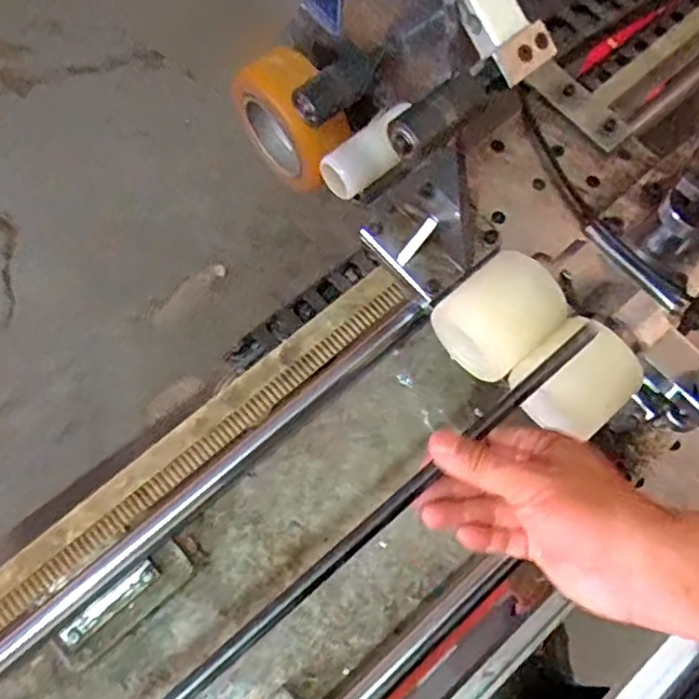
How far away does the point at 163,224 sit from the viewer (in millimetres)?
1547

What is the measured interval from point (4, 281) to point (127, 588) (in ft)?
3.778

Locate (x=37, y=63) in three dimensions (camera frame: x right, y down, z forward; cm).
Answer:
(-80.3, -73.7, 168.0)

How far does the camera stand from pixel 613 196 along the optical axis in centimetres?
67.5

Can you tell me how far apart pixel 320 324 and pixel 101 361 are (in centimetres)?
103.5

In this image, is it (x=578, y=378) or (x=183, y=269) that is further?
(x=183, y=269)

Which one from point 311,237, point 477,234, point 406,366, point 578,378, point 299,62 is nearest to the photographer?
point 578,378

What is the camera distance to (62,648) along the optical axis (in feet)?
1.988

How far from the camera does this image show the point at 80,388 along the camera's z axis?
1.554 metres

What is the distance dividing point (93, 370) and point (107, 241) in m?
0.311

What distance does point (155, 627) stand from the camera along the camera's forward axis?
619 mm

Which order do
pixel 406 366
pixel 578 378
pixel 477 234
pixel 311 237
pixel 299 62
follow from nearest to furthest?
pixel 578 378 → pixel 299 62 → pixel 477 234 → pixel 406 366 → pixel 311 237

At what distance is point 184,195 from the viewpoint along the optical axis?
1522 mm

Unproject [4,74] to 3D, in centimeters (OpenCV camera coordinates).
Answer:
(-89.1, -71.0, 168.9)

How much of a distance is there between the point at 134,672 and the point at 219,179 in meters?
1.129

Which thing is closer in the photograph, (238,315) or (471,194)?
(471,194)

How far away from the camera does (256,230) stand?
1532mm

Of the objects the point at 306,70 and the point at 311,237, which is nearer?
the point at 306,70

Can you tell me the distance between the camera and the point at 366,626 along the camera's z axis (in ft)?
2.069

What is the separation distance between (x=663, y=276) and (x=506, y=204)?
0.169m

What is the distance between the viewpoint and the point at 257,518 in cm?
65.7

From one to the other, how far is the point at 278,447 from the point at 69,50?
1461 millimetres

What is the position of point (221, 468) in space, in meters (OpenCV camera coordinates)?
(-0.132, 0.123, 0.674)
